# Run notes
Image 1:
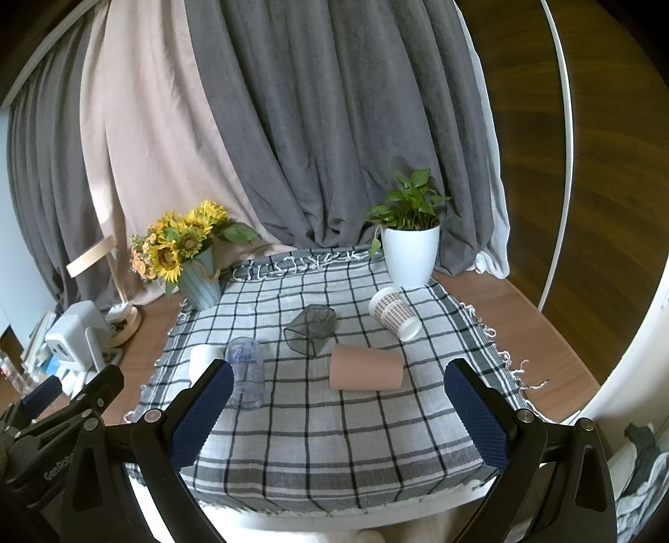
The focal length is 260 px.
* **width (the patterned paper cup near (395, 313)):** 2.4 in
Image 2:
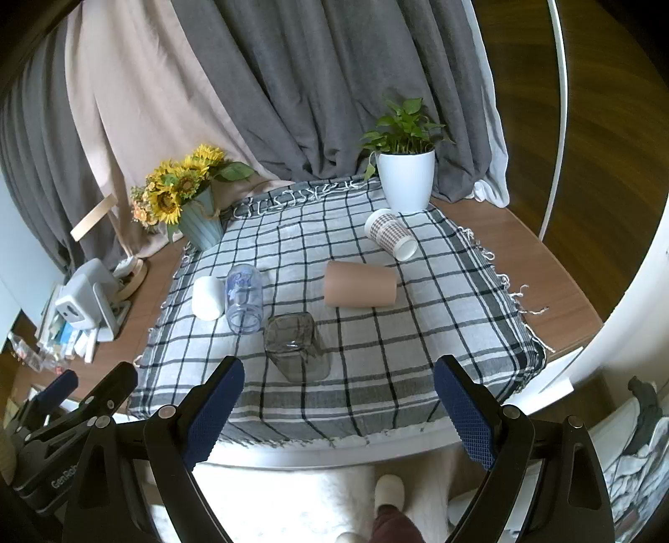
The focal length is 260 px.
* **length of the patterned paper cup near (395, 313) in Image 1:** 4.3 in
